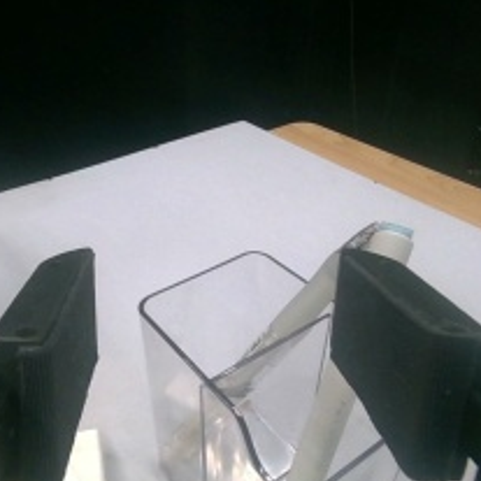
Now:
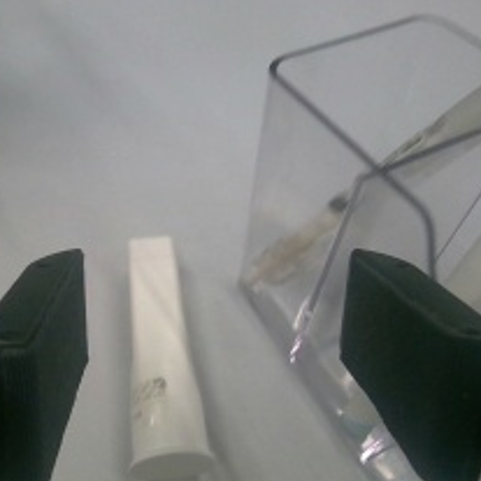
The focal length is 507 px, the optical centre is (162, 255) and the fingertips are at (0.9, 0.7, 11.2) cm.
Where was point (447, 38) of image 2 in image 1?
[269, 265]
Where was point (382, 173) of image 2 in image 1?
[210, 384]
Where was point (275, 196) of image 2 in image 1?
[181, 383]
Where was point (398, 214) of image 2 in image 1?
[227, 414]
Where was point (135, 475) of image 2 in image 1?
out of view
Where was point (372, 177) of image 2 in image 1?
[206, 387]
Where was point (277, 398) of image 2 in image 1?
out of view
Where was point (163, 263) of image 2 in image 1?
[90, 453]
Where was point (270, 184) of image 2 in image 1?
[177, 375]
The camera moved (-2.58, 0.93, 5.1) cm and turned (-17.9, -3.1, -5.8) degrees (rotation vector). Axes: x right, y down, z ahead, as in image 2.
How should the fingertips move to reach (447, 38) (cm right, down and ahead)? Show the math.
In image 1: (269, 265)
Lens distortion: small
With the camera's turn undone = (269, 265) rotated by (17.9, 3.1, 5.8) degrees = (310, 115)
Parallax in x = 310 - 447 = -137 px
Pixels from centre = 310 - 162 = 148 px
Depth = (focal length * move right - pixels from centre * move ahead) / parallax = (507 * (-2.58) - 148 * 5.1) / (-137) = (-1308.06 - 754.8) / (-137) = -2062.86 / (-137) = 15.1 cm
Right of the camera = (x - centre x) * depth / focal length = (447 - 162) * 15.1 / 507 = 8.5 cm
Down from the camera = (y - centre y) * depth / focal length = (38 - 255) * 15.1 / 507 = -6.5 cm
Offset = (right, down, depth) - fingertips = (8.5, -6.5, 15.1) - (0.9, 0.7, 11.2) = (7.6, -7.2, 3.9) cm
Is that point where the fingertips would close? no
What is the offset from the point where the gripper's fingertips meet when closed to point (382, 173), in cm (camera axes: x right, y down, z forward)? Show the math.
In image 1: (210, 384)
Lens distortion: small
With the camera's turn undone = (210, 384) rotated by (17.9, 3.1, 5.8) degrees = (231, 229)
Parallax in x = 231 - 382 = -151 px
Pixels from centre = 231 - 162 = 69 px
Depth = (focal length * move right - pixels from centre * move ahead) / parallax = (507 * (-2.58) - 69 * 5.1) / (-151) = (-1308.06 - 351.9) / (-151) = -1659.96 / (-151) = 11.0 cm
Right of the camera = (x - centre x) * depth / focal length = (382 - 162) * 11.0 / 507 = 4.8 cm
Down from the camera = (y - centre y) * depth / focal length = (173 - 255) * 11.0 / 507 = -1.8 cm
Offset = (right, down, depth) - fingertips = (4.8, -1.8, 11.0) - (0.9, 0.7, 11.2) = (3.9, -2.5, -0.2) cm
Is that point where the fingertips would close? no
